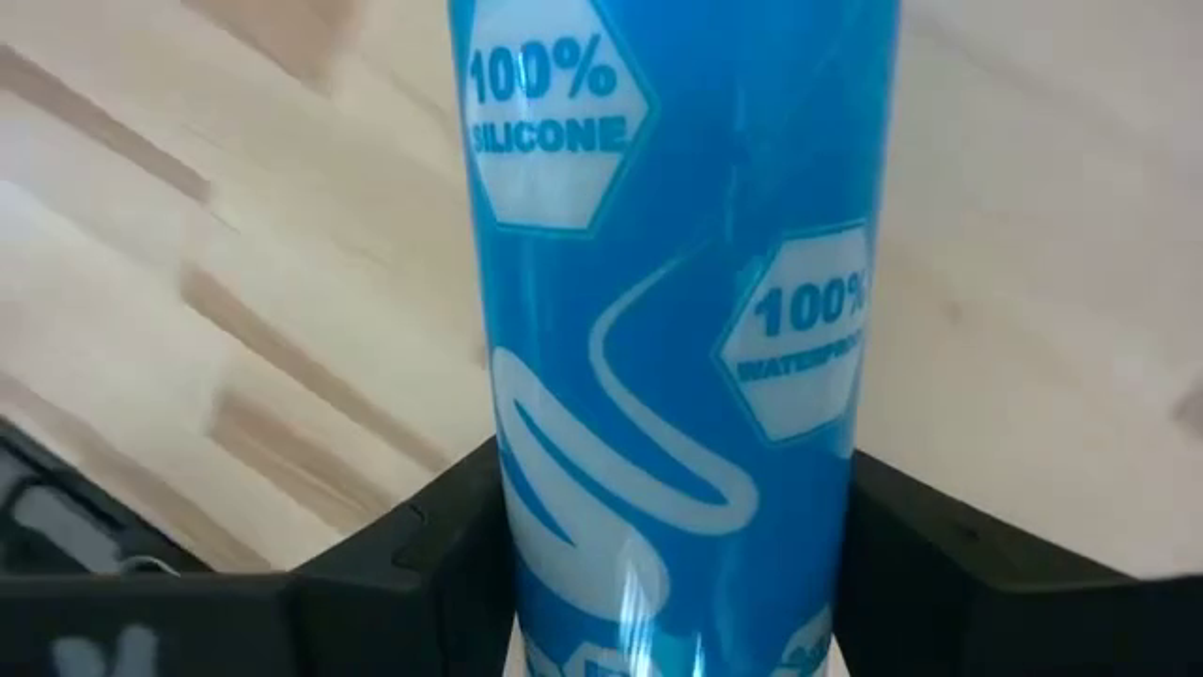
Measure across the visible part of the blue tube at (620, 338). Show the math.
Physical size ≈ 4.4 cm
Opposite edges: (489, 338), (863, 338)
Apparent size = 863 − 489 = 374 px
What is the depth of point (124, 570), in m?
0.23
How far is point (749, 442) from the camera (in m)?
0.07
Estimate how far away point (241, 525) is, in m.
0.23
